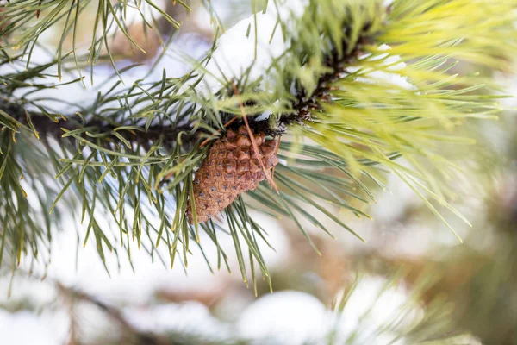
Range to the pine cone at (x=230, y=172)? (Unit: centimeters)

about 23.6 cm

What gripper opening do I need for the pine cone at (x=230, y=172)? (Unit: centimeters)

about 2.3 cm

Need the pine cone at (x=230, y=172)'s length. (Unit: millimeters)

about 45 mm

